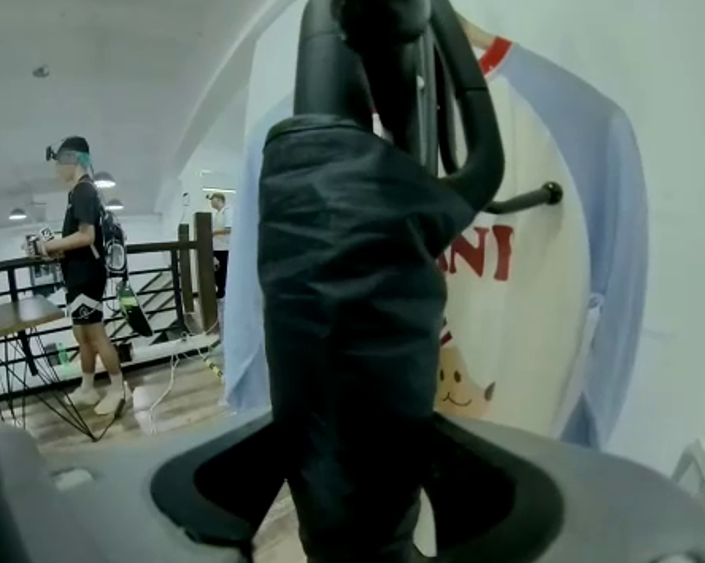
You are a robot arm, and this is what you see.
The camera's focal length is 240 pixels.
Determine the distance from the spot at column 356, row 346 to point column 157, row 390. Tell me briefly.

Roughly 2.153 m in a straight line.

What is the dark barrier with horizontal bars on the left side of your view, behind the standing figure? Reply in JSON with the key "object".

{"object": "railing"}

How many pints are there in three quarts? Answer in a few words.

Six pints

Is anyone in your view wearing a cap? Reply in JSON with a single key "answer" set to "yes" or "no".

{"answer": "yes"}

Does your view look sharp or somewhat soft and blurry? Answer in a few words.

Somewhat soft and blurry

